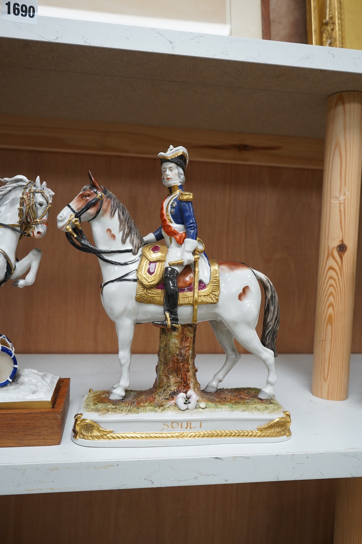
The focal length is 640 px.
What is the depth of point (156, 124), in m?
0.80
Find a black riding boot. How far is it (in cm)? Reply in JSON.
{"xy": [169, 300], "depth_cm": 59.0}
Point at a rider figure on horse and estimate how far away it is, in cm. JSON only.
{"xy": [175, 230], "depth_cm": 59.4}
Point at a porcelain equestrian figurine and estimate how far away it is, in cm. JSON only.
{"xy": [126, 284], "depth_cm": 59.6}
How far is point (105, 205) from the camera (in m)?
0.59
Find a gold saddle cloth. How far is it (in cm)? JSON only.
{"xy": [156, 280], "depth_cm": 59.3}
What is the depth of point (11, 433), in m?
0.56
